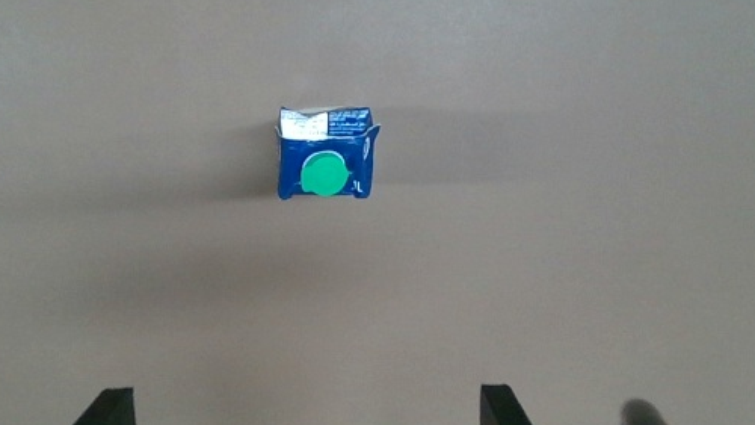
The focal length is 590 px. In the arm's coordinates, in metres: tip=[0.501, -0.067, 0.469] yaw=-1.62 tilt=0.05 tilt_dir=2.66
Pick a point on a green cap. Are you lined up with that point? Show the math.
Green cap: at (323, 176)
Going straight down, the gripper lands at: (340, 167)
Offset right in the image ≈ -0.008 m
Offset up in the image ≈ 0.022 m
Image right, in the arm's axes = (cos(yaw), sin(yaw)) = (cos(-1.62), sin(-1.62)) = (-0.049, -0.999)
Image up, in the arm's axes = (-sin(yaw), cos(yaw)) = (0.999, -0.049)
Move = offset right * image right + offset up * image up = -0.008 * (-0.049, -0.999) + 0.022 * (0.999, -0.049) = (0.022, 0.007) m
Goal = tip + move = (0.501, -0.067) + (0.022, 0.007) = (0.523, -0.060) m
Length of the move = sqrt(0.022^2 + 0.007^2) = 0.023 m
Lined up (within 0.02 m)? 0.023 >= 0.02, so no
